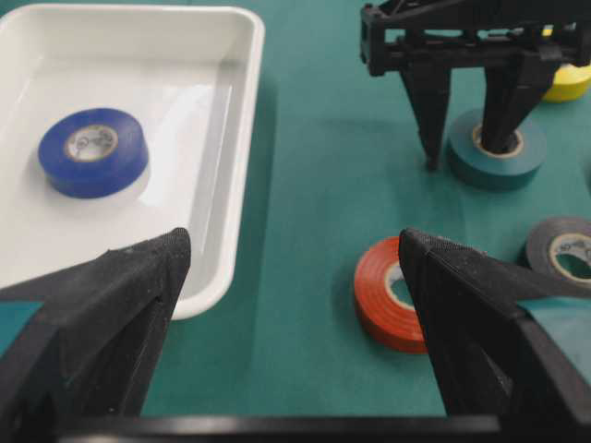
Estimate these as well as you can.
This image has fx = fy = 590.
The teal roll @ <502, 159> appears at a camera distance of 41.9 cm.
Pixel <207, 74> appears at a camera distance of 50.3 cm.
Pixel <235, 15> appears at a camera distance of 48.8 cm.
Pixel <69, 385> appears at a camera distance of 9.3 cm.
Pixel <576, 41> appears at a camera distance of 35.0 cm.
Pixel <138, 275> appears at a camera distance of 12.2 cm.
